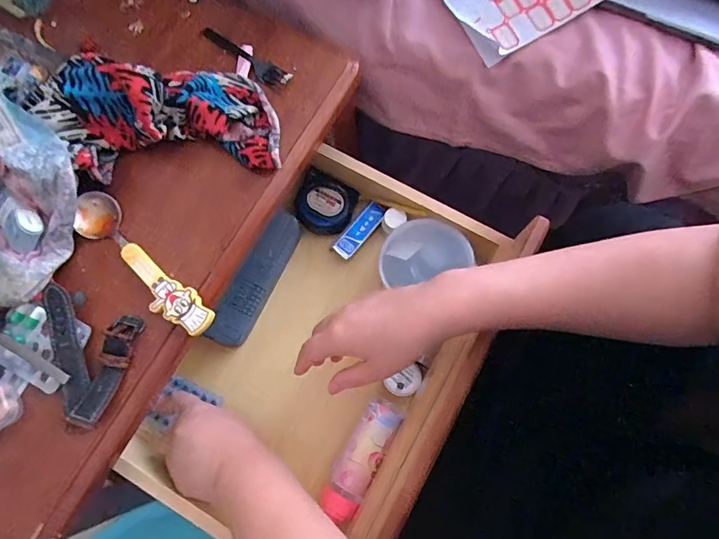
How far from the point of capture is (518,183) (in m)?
0.60

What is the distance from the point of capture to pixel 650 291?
0.988 feet

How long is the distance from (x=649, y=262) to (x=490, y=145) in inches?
10.73

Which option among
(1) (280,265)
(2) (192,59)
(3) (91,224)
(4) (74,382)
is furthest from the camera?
(1) (280,265)

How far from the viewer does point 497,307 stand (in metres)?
0.33

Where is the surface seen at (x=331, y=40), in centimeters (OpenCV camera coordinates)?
(-2.9, -23.9, 47.1)

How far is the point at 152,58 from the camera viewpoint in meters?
0.44

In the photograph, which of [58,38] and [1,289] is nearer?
[1,289]

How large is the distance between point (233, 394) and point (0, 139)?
1.004 ft

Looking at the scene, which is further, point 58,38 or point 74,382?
point 58,38

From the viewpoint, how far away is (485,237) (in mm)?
469

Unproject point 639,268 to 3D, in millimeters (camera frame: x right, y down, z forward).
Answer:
(189, -1, 304)

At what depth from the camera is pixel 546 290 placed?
0.32 metres

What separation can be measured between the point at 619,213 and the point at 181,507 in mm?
601

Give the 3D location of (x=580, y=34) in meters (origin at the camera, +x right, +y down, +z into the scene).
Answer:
(0.217, -0.231, 0.443)

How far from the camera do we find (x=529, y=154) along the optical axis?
52.7 cm

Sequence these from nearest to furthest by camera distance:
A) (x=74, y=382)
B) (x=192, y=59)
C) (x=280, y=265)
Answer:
(x=74, y=382) < (x=192, y=59) < (x=280, y=265)

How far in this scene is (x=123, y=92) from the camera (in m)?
0.36

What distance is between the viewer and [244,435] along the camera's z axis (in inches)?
15.49

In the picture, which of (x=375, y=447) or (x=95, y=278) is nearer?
(x=95, y=278)

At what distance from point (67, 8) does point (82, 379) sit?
368mm

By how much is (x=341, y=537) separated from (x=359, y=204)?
1.136 ft

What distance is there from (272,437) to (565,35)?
50.7 centimetres
